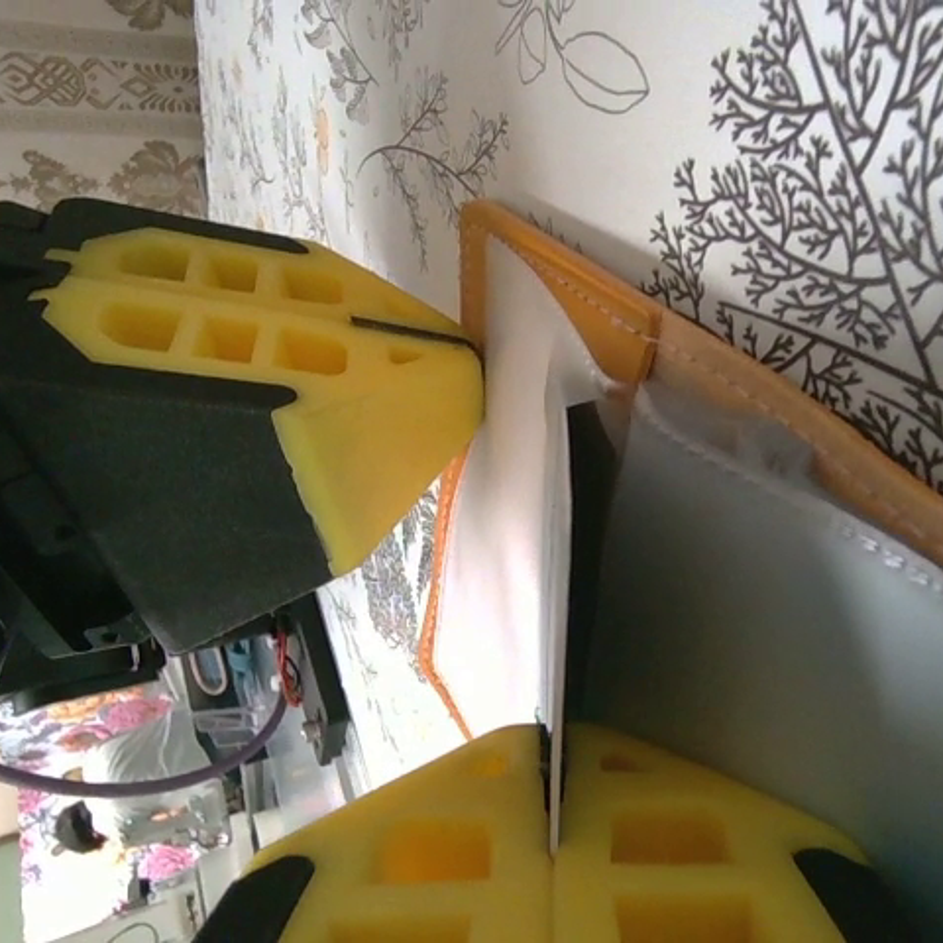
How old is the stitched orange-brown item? I can't tell its age from a photo.
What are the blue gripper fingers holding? The gripper fingers are yellow, not blue, and the ones at the bottom hold a thin, flat sheet or card.
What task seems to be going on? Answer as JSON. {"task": "handling a thin card or sheet at a wallet-like item with clear pockets, using two grippers"}
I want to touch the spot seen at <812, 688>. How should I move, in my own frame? The TCP reaches the spot seen at <812, 688> after a tool-frame translation of 2.3 cm to the right, 2.5 cm up and 1.6 cm back.
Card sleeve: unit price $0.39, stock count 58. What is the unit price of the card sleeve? The unit price of the card sleeve is $0.39.
